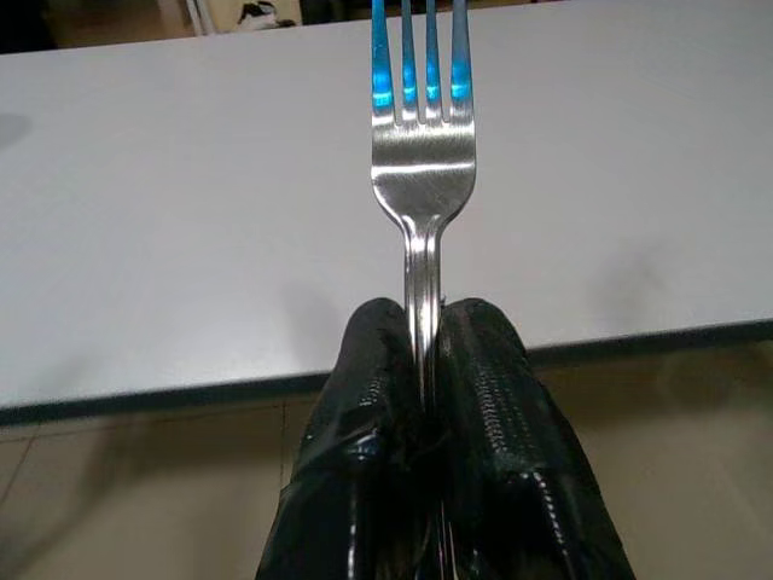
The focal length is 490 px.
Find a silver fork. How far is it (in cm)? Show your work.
Pixel: (424, 183)
Endpoints: (378, 202), (466, 202)
Size in the image = 466 - 378 = 88 px
Physical size: about 2.0 cm
Distance from the camera = focal length * physical size / size in the image = 490 * 2.0 / 88 = 11.1 cm
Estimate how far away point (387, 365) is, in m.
0.072
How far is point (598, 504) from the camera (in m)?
0.058
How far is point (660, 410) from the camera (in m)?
0.897
